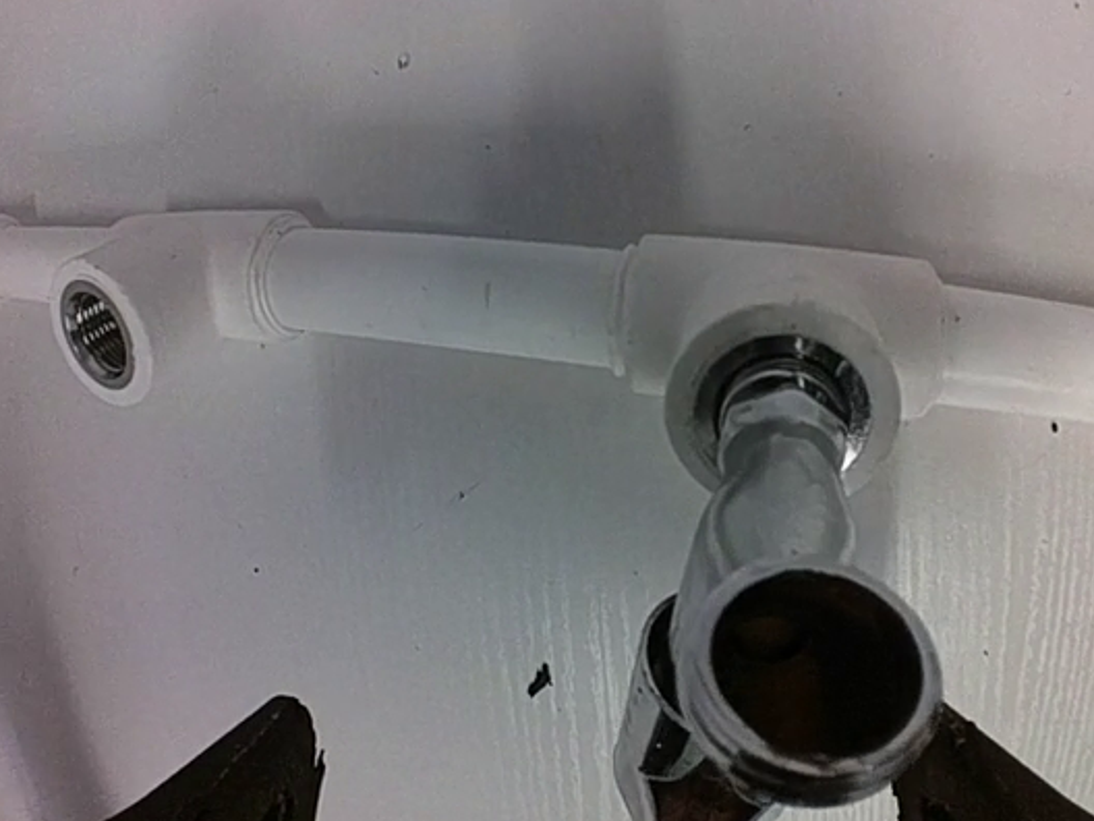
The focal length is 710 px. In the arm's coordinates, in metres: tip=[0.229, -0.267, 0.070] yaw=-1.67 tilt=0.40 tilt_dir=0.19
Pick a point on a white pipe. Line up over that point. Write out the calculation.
White pipe: pixel (1024, 355)
Spot straight below the gripper: (614, 740)
Gap right in the image ≈ 0.078 m
Gap up in the image ≈ 0.055 m
Image right, in the arm's axes = (cos(yaw), sin(yaw)) = (cos(-1.67), sin(-1.67)) = (-0.099, -0.995)
Image up, in the arm's axes = (-sin(yaw), cos(yaw)) = (0.995, -0.099)
Move = gap right × image right + gap up × image up = 0.078 × (-0.099, -0.995) + 0.055 × (0.995, -0.099) = (0.047, -0.083) m
Target = tip + move = (0.229, -0.267) + (0.047, -0.083) = (0.276, -0.350) m
Length of the move = √(0.047² + (-0.083)²) = 0.095 m
Lined up to begin with (within 0.02 m)? 0.095 ≥ 0.02, so no
